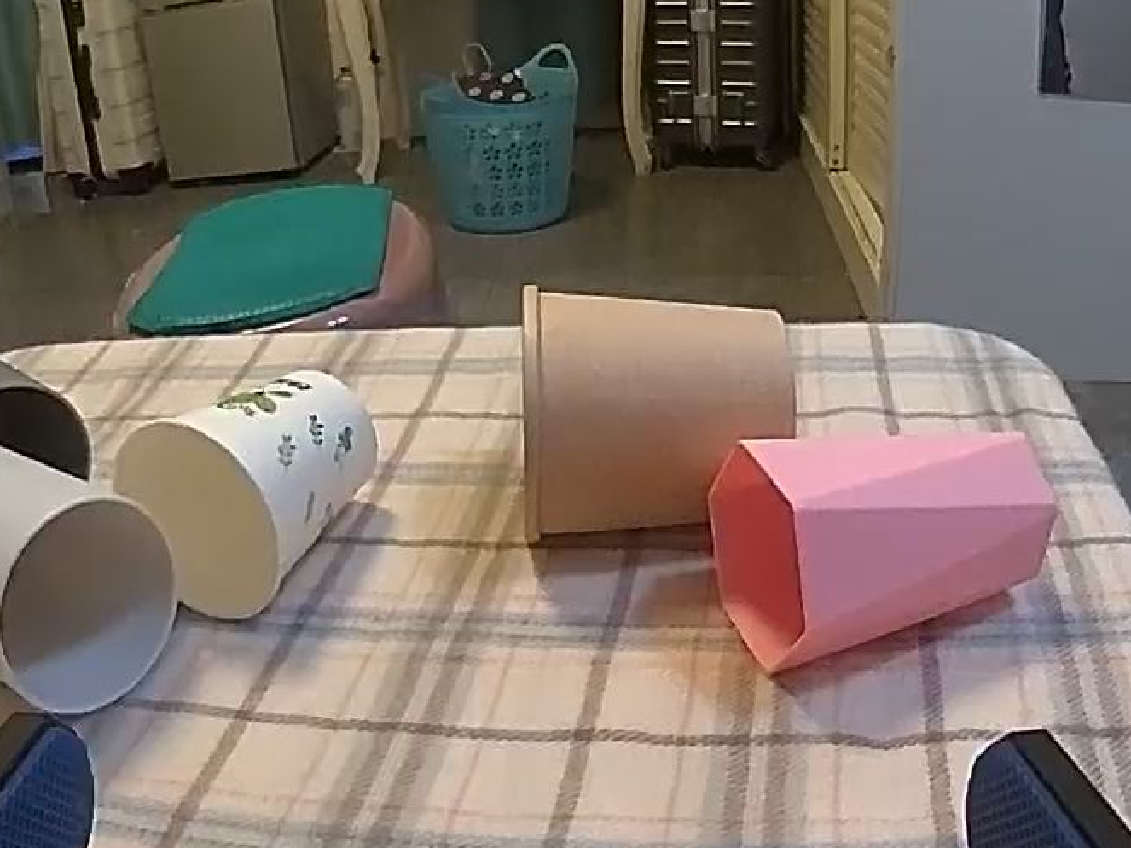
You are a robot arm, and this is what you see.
<question>To push the white cup located at (237, 482) toward the plain cup located at (643, 396), should I put my hand on the right or left side of the white cup located at (237, 482), as seen from the camera?</question>
<answer>left</answer>
<question>After rotating the frame by 180°, which direction from the white cup located at (237, 482), right or left, would you look to find the plain cup located at (643, 396)?</question>
<answer>left</answer>
